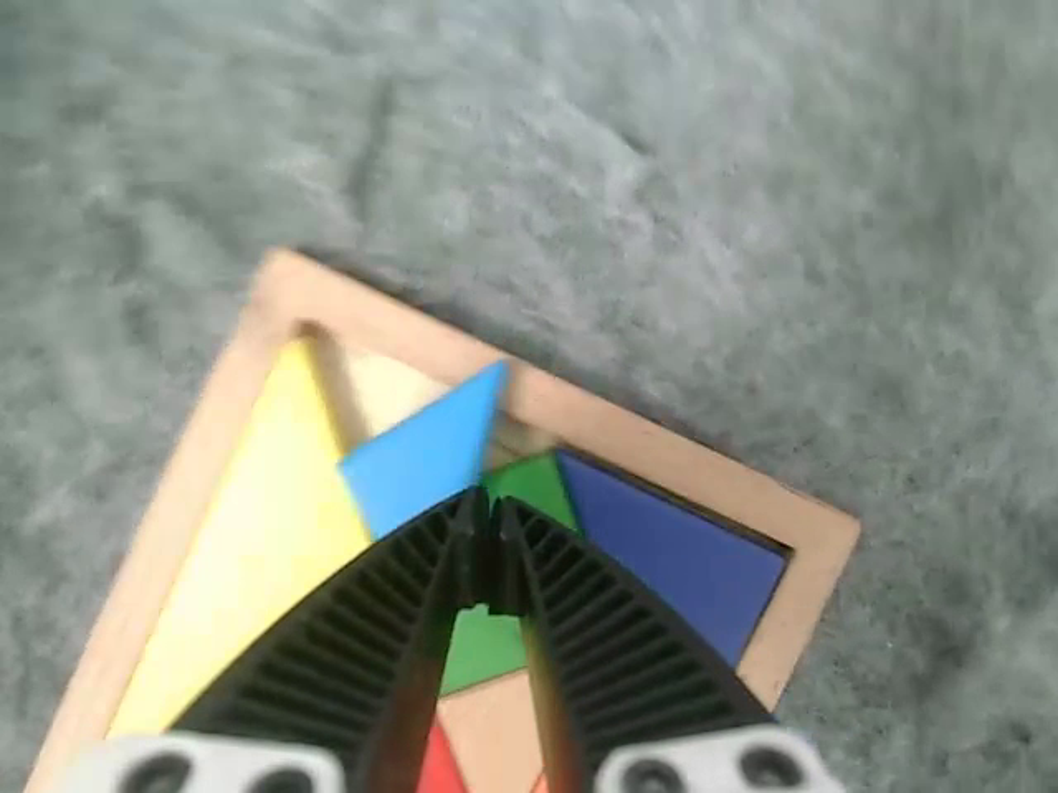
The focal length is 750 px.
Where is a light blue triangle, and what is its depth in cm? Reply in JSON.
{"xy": [427, 455], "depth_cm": 13.8}
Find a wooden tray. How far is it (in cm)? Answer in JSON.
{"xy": [233, 435], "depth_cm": 14.1}
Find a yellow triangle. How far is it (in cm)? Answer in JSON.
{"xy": [250, 562], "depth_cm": 14.3}
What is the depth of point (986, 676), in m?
0.15
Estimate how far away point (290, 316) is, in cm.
14.0
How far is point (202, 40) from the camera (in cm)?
14.3
